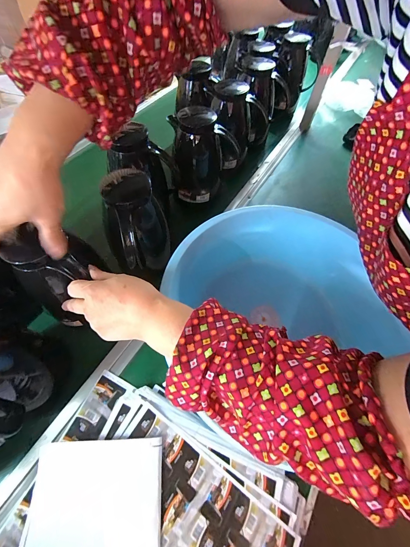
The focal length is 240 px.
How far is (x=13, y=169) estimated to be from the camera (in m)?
0.208

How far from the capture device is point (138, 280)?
1.024 feet

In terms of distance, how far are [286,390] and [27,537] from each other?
37.8 centimetres

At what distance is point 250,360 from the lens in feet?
0.743

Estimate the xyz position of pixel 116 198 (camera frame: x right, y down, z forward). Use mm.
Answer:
(-160, -137, 411)

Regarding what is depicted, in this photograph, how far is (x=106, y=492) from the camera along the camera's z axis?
0.342m

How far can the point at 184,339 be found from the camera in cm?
23.4

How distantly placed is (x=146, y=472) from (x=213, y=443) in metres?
0.098

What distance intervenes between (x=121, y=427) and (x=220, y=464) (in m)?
0.152

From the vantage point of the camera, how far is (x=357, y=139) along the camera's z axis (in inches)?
10.45

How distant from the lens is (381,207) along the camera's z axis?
25.9cm

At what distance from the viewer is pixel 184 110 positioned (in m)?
0.478

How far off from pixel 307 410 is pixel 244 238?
13.13 inches

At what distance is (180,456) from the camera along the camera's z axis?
365 mm

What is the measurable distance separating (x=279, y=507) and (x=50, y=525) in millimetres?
292

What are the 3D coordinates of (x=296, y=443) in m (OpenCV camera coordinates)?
(0.070, 0.132, 0.205)

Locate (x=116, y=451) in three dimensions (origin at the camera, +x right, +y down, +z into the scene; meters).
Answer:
(-0.128, 0.247, 0.355)

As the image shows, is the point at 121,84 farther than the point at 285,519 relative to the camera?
No

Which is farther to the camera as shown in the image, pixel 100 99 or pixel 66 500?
pixel 66 500

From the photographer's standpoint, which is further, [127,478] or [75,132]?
[127,478]

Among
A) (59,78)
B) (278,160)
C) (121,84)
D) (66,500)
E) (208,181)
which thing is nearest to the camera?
(59,78)

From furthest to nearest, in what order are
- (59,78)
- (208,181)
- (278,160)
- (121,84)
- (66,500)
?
(278,160) > (208,181) > (66,500) > (121,84) > (59,78)

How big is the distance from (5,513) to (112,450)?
0.162 m
